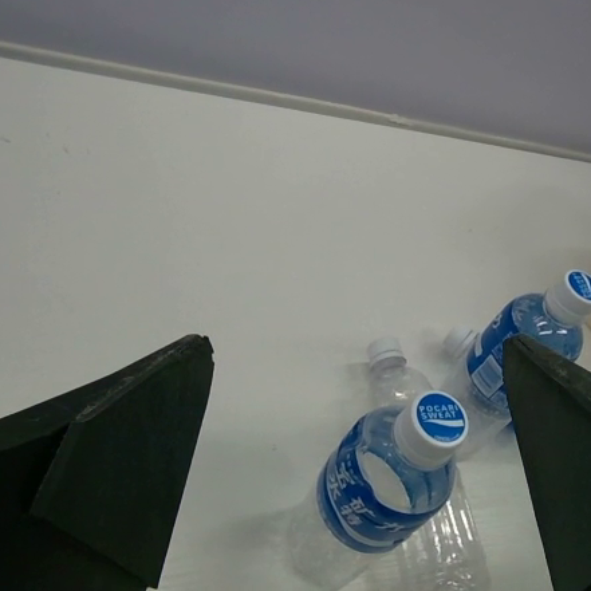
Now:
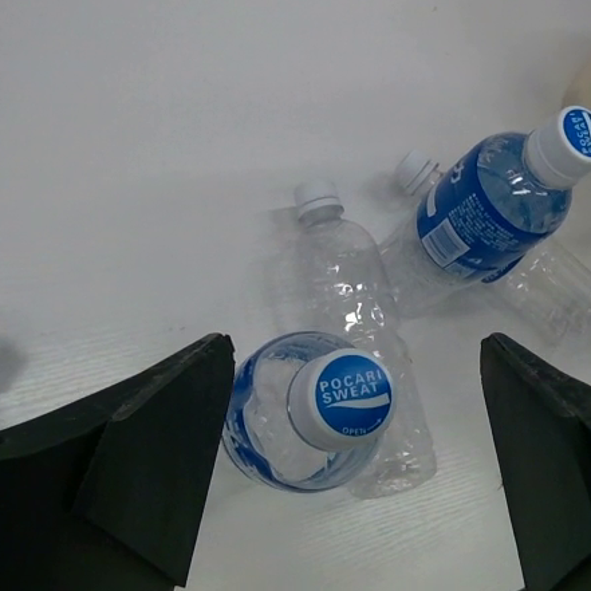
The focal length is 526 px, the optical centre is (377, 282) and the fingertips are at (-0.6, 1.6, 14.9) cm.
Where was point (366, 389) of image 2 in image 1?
[448, 415]
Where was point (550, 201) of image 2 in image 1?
[567, 337]
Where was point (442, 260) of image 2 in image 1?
[488, 391]
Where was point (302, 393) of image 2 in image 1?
[407, 414]
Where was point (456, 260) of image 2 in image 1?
[499, 389]
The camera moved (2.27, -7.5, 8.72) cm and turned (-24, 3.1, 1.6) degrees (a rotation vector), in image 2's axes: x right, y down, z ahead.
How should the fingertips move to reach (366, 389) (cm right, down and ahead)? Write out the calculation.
In image 1: (448, 415)
Lens distortion: small
Without the rotation = (448, 415) rotated by (24, -3.1, -1.6) degrees = (418, 189)
Disparity in y = 189 − 389 = -200 px
Pixels from centre = 189 − 282 = -93 px
Depth = (focal length × move down − pixels from centre × move ahead) / disparity = (526 × (-7.5) − (-93) × 8.72) / (-200) = (-3945 − (-810.96)) / (-200) = -3134.04 / (-200) = 15.7 cm
Right of the camera = (x − centre x) × depth / focal length = (366 − 377) × 15.7 / 526 = -0.3 cm
Down from the camera = (y − centre y) × depth / focal length = (389 − 282) × 15.7 / 526 = 3.2 cm
From the fingertips = (right, down, depth) − fingertips = (-0.3, 3.2, 15.7) − (-0.6, 1.6, 14.9) = (0.3, 1.6, 0.8) cm
Between the fingers? maybe
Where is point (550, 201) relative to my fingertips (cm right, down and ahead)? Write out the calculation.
In image 1: (567, 337)
Lens distortion: small
Without the rotation = (567, 337) rotated by (24, -3.1, -1.6) degrees = (542, 107)
Disparity in y = 107 − 201 = -94 px
Pixels from centre = 107 − 282 = -175 px
Depth = (focal length × move down − pixels from centre × move ahead) / disparity = (526 × (-7.5) − (-175) × 8.72) / (-94) = (-3945 − (-1526)) / (-94) = -2419 / (-94) = 25.7 cm
Right of the camera = (x − centre x) × depth / focal length = (550 − 377) × 25.7 / 526 = 8.5 cm
Down from the camera = (y − centre y) × depth / focal length = (201 − 282) × 25.7 / 526 = -4.0 cm
From the fingertips = (right, down, depth) − fingertips = (8.5, -4.0, 25.7) − (-0.6, 1.6, 14.9) = (9.1, -5.6, 10.8) cm
Between the fingers? no
